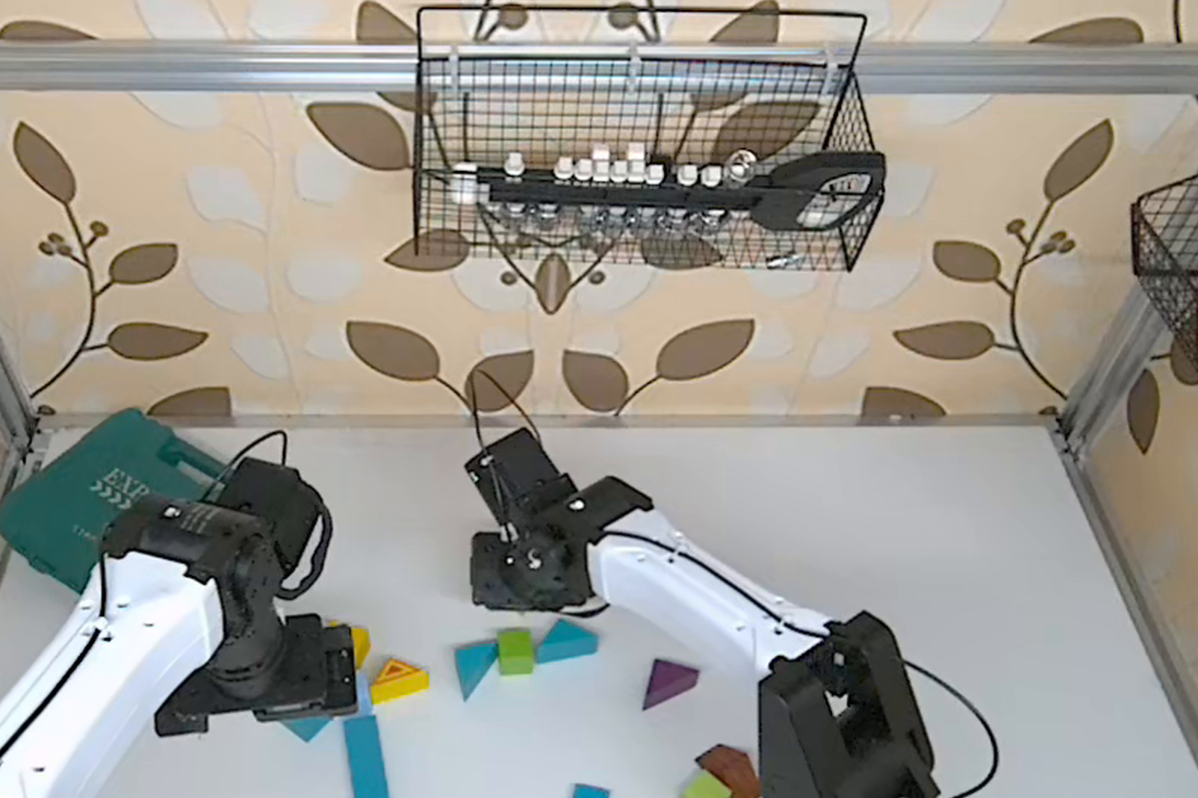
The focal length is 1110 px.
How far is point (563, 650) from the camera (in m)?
1.033
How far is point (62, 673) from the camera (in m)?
0.514
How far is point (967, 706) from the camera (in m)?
0.612
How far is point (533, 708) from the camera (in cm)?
100.6
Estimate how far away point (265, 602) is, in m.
0.638
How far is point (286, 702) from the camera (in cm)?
74.7
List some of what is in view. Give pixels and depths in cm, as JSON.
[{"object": "purple triangle block", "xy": [663, 683], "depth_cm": 99.4}]
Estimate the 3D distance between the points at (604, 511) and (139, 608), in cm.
36.1
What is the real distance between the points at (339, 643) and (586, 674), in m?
0.308
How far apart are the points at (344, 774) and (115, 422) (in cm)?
46.8
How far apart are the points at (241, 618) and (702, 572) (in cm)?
30.4
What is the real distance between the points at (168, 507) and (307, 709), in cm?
20.1
